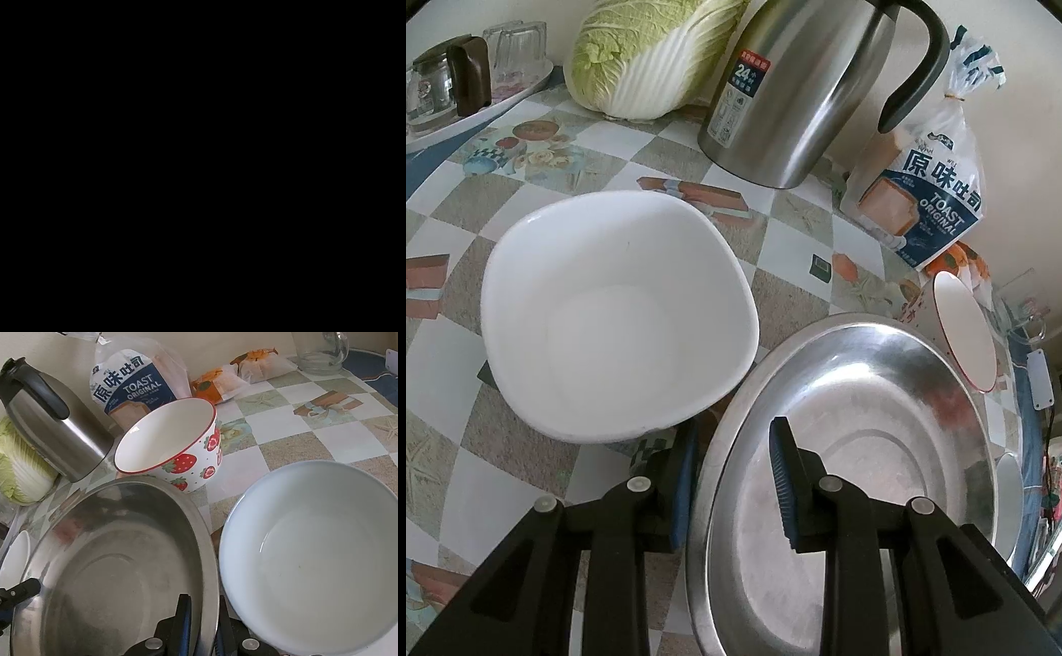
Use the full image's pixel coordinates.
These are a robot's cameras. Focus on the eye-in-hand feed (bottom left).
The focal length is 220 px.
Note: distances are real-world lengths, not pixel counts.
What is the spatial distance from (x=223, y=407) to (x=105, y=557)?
0.856 ft

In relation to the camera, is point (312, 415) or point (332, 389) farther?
point (332, 389)

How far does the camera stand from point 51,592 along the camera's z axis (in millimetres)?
185

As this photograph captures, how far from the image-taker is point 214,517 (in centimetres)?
20.0

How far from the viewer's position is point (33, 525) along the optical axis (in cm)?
38.1

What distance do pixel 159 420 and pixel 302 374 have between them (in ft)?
0.851

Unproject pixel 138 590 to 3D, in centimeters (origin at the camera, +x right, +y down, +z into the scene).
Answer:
(-4.5, 7.0, 14.9)

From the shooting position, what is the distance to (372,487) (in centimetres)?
10.7

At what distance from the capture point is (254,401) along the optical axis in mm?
299

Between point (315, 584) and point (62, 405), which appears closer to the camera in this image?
point (315, 584)

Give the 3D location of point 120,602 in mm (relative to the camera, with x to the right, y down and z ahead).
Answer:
(-61, 82, 148)

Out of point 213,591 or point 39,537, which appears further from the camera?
point 39,537

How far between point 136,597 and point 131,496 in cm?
8.4

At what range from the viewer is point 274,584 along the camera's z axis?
0.118 metres

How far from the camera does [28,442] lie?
1.035 feet

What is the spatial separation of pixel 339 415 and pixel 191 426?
181mm

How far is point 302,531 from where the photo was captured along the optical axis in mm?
135
